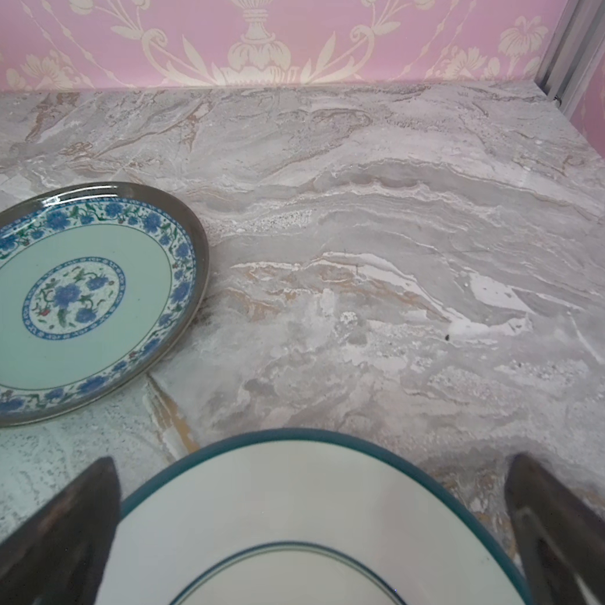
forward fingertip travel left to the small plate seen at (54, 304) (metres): 0.124
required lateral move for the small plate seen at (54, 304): left
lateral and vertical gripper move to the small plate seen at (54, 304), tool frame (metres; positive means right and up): [-0.140, -0.034]
